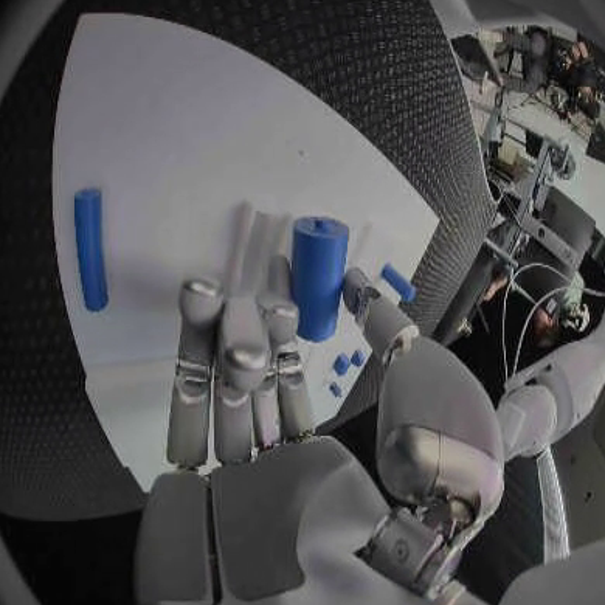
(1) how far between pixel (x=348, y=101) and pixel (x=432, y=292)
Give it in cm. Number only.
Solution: 38.0
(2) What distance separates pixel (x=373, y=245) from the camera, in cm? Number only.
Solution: 20.4
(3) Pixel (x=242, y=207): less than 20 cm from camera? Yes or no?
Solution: yes
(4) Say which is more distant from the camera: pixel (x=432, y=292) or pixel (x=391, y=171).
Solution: pixel (x=432, y=292)
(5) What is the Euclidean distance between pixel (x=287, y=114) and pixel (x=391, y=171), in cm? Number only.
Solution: 10.8
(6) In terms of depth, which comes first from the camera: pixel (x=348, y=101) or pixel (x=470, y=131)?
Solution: pixel (x=348, y=101)
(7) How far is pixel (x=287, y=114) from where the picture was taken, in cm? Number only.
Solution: 10.6
